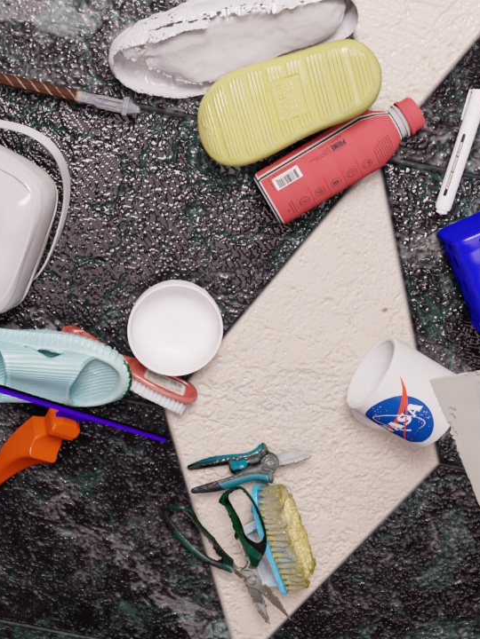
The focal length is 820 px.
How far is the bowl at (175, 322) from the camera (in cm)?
90.5
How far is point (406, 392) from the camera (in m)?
0.863
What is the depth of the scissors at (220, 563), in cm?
97.9
